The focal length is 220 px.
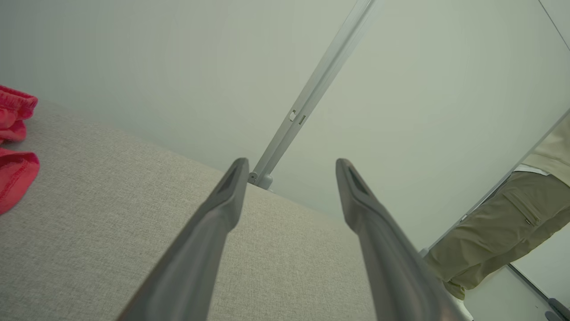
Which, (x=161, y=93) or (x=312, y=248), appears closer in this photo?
(x=312, y=248)

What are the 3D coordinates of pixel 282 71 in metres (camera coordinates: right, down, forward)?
(-0.008, -0.241, 0.641)

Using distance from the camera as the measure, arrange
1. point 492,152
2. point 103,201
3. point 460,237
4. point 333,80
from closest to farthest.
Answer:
1. point 103,201
2. point 333,80
3. point 492,152
4. point 460,237

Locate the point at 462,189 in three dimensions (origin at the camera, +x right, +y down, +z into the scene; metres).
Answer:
(0.794, 0.162, 0.954)

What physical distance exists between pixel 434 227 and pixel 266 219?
3.399 ft

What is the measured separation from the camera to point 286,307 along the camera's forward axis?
25.6 cm

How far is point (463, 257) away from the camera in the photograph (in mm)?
1030

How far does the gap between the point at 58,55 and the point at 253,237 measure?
712mm

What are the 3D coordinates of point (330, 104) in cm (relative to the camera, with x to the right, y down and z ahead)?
(14.8, -15.9, 71.8)

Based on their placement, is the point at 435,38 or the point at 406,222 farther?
the point at 406,222

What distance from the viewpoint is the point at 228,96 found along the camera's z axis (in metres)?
0.651

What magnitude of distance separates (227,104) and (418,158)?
2.458ft

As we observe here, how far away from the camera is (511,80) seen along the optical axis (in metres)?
0.753

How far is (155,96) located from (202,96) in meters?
0.134

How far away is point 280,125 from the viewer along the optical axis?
71.6 cm

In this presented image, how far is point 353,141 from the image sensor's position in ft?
2.583

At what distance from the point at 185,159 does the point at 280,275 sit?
0.881ft

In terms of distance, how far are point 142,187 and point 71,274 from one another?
130 mm

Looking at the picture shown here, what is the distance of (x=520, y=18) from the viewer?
26.03 inches

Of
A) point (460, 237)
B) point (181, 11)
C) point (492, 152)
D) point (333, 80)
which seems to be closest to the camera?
point (181, 11)

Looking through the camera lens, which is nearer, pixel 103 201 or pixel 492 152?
pixel 103 201

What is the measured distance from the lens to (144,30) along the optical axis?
0.550 m

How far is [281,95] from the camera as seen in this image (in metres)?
0.671
